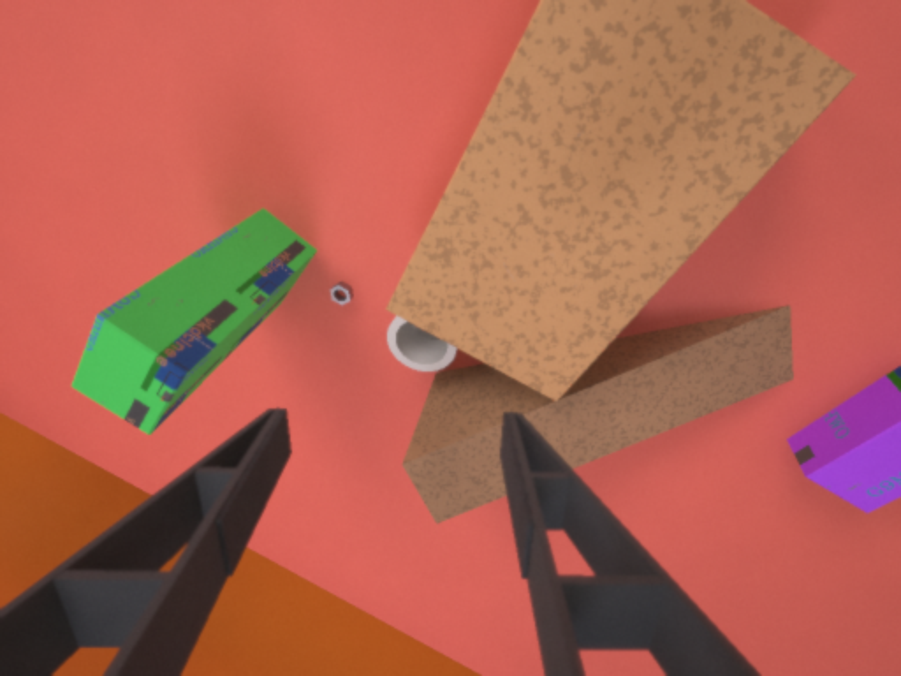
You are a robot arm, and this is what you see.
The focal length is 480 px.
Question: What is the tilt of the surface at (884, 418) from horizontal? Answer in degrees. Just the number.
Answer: 89

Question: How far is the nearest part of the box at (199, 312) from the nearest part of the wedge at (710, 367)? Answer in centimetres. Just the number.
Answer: 9

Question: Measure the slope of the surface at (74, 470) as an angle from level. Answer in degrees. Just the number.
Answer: 90

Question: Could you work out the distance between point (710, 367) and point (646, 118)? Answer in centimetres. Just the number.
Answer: 12

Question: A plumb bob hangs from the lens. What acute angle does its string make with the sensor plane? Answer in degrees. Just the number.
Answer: 54

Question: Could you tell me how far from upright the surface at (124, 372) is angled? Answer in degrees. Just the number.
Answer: 90

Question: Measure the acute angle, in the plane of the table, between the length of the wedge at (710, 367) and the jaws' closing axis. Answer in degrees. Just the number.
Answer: 23

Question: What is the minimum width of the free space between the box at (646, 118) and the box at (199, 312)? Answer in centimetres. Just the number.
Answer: 5

